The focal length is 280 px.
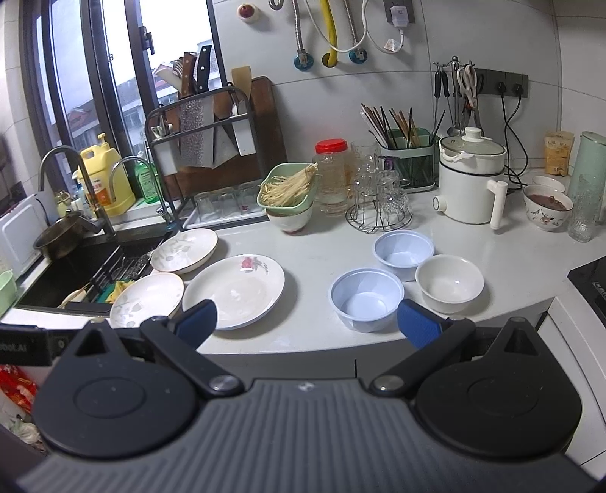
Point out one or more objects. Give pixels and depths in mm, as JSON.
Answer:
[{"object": "sink", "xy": [75, 272], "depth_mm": 897}, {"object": "white bowl", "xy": [449, 283], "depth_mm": 441}, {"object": "rose plate", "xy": [234, 289], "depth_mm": 523}]

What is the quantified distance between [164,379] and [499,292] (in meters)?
0.514

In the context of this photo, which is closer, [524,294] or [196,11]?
[524,294]

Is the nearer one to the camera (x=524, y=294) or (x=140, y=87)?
(x=524, y=294)

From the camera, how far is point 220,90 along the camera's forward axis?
586 millimetres

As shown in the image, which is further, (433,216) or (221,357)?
(433,216)

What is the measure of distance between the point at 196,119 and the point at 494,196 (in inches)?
28.74

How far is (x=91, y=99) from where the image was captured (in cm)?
80.7

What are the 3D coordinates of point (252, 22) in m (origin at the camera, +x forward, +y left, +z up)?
(0.616, 0.153, 0.587)

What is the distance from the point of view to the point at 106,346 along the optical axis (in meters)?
0.064

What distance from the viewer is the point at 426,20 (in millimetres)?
594

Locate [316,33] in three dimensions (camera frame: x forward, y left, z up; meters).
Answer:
(0.635, -0.026, 0.547)

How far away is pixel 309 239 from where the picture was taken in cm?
64.6

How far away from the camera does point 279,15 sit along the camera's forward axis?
606 millimetres

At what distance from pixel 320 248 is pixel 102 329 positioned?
1.808 ft

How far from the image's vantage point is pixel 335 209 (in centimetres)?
70.9

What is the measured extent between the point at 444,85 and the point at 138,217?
1.135 meters

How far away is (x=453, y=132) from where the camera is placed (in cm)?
66.5
